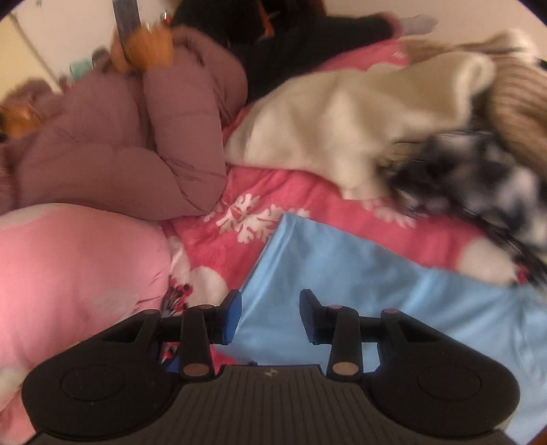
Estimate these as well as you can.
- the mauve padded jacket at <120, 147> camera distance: 0.29 meters.
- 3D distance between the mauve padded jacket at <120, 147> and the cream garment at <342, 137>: 0.29 meters.
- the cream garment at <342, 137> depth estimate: 0.27 meters.
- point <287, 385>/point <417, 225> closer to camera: Point <287, 385>.
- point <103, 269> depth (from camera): 0.19 meters.
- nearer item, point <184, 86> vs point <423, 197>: Point <423, 197>.
